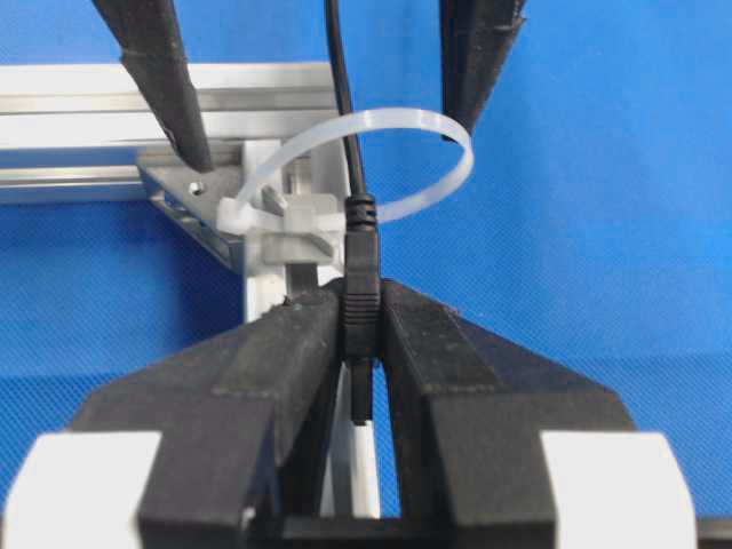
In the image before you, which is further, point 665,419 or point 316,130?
point 665,419

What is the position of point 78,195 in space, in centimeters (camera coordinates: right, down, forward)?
(-8.4, -2.3, 22.2)

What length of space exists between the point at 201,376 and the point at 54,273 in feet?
0.50

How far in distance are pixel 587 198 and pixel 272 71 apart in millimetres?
111

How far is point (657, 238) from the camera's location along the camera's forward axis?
0.782 feet

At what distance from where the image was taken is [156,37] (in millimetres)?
127

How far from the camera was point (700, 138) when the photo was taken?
0.26 m

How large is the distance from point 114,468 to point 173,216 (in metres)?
0.16

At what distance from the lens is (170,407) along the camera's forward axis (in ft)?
0.24

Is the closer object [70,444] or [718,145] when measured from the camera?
[70,444]

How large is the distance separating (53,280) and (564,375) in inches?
6.88

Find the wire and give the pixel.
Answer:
(361, 287)

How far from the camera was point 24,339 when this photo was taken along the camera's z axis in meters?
0.20

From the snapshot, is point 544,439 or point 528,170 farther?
point 528,170

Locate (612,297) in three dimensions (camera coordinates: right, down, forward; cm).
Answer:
(8.1, 0.9, 22.6)

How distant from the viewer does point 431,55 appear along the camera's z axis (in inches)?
10.54

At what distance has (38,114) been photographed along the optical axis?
20.8cm

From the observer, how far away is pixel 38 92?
0.692ft
